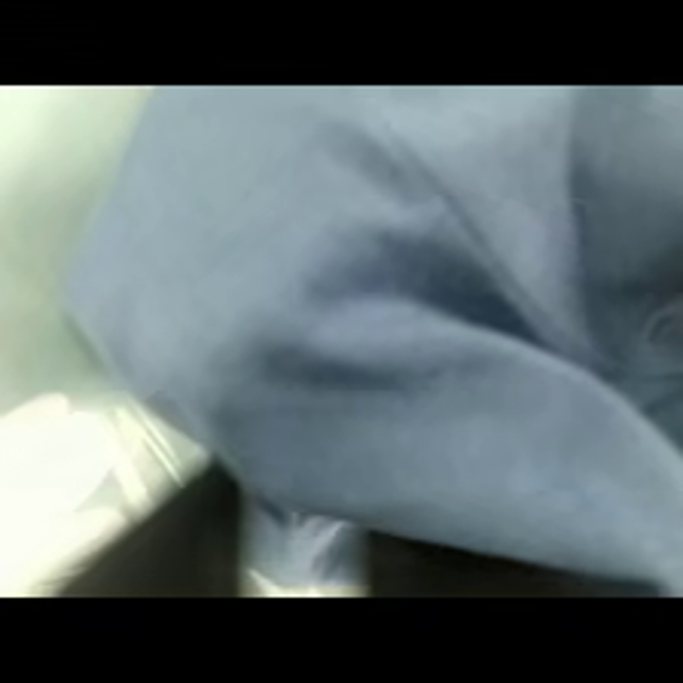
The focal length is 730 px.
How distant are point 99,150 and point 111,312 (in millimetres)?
35

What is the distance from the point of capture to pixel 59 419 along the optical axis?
0.517 feet

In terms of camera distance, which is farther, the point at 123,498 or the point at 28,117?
the point at 123,498

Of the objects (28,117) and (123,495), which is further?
(123,495)

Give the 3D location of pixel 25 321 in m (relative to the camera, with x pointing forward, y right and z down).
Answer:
(0.143, -0.057, -0.006)

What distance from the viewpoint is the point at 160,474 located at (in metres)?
0.182

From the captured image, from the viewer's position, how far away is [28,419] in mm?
153

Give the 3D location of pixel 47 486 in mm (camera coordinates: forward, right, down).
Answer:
(164, -61, 30)

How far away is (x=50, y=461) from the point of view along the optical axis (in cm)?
16.1

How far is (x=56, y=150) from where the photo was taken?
0.131m

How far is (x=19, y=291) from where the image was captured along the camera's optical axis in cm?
13.9

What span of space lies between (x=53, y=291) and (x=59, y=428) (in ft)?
0.107

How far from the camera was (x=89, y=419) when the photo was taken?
0.162m

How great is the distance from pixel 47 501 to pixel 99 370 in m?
0.034

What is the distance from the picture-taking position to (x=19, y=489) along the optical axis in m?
0.160

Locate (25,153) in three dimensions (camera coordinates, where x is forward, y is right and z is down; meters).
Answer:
(0.128, -0.051, -0.035)

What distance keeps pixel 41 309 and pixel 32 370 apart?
1.4 centimetres

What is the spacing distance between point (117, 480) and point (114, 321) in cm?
4.3

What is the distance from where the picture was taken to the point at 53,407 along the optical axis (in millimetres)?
155
